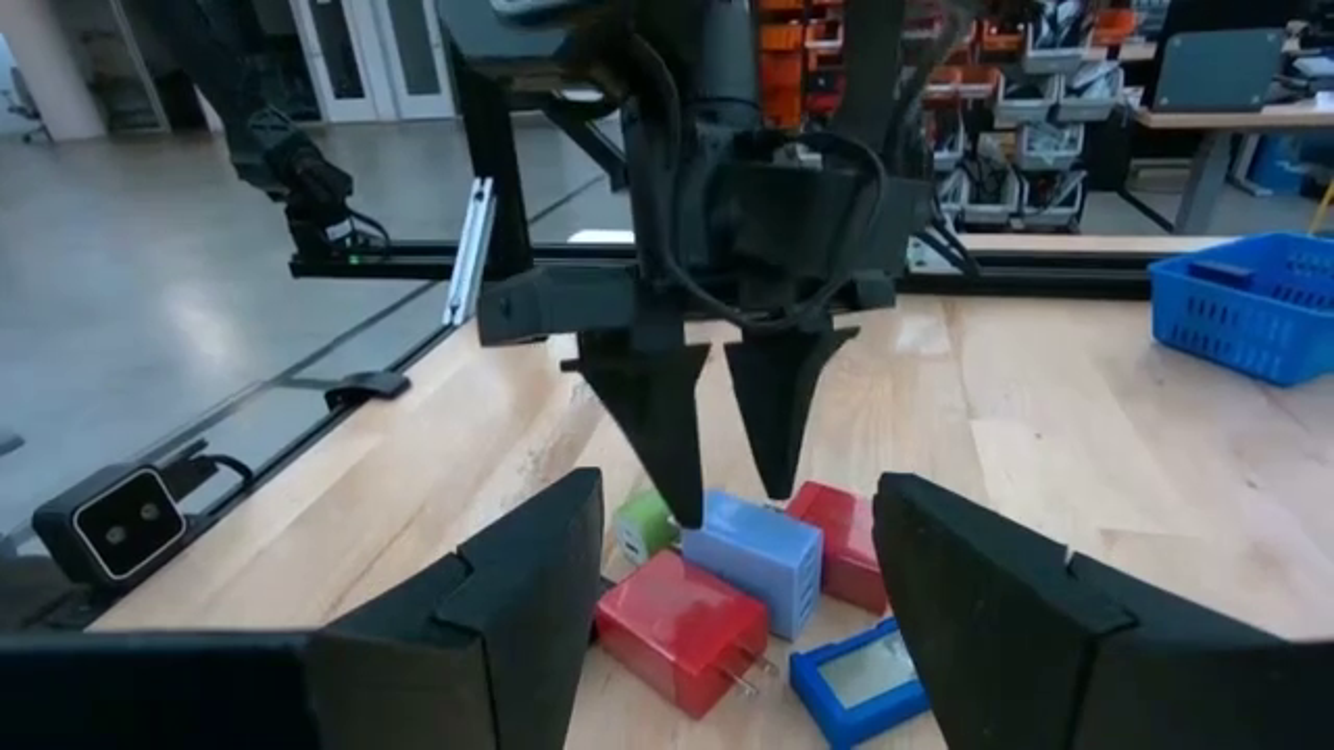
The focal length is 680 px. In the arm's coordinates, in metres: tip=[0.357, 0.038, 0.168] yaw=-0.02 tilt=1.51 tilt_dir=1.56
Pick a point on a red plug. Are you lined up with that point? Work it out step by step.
Red plug: at (682, 628)
Going straight down, the gripper lands: below the image
Error right in the image: about -0.013 m
Error up in the image: about 0.108 m
Image right, in the arm's axes = (cos(yaw), sin(yaw)) = (cos(-0.02), sin(-0.02)) = (1.000, -0.020)
Image up, in the arm's axes = (-sin(yaw), cos(yaw)) = (0.020, 1.000)
Move = error right * image right + error up * image up = -0.013 * (1.000, -0.020) + 0.108 * (0.020, 1.000) = (-0.011, 0.108) m
New position = tip + move = (0.357, 0.038) + (-0.011, 0.108) = (0.346, 0.146) m
Length of the move = sqrt((-0.011)^2 + 0.108^2) = 0.109 m
Lined up (within 0.02 m)? 0.109 >= 0.02, so no
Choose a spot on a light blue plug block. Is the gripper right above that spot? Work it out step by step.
Light blue plug block: at (753, 544)
Going straight down, the gripper lands: below the image
Error right in the image: about 0.017 m
Error up in the image: about 0.132 m
Image right, in the arm's axes = (cos(yaw), sin(yaw)) = (cos(-0.02), sin(-0.02)) = (1.000, -0.020)
Image up, in the arm's axes = (-sin(yaw), cos(yaw)) = (0.020, 1.000)
Move = error right * image right + error up * image up = 0.017 * (1.000, -0.020) + 0.132 * (0.020, 1.000) = (0.020, 0.132) m
New position = tip + move = (0.357, 0.038) + (0.020, 0.132) = (0.377, 0.170) m
Length of the move = sqrt(0.020^2 + 0.132^2) = 0.134 m
Lined up (within 0.02 m)? 0.134 >= 0.02, so no
